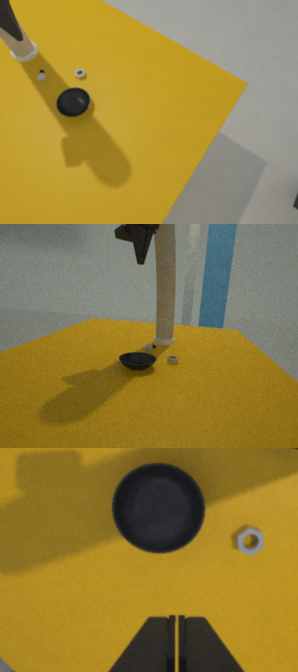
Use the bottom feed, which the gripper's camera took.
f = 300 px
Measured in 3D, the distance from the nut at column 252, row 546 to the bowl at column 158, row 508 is 13 cm.
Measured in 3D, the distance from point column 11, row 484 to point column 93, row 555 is 15 cm.
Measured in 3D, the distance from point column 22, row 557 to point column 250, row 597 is 33 cm.
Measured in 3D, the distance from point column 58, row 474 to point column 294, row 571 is 34 cm.
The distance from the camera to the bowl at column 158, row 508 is 36 cm.
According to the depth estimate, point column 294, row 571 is 38 cm from the camera.
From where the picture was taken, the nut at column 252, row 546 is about 36 cm away.
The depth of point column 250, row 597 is 40 cm.
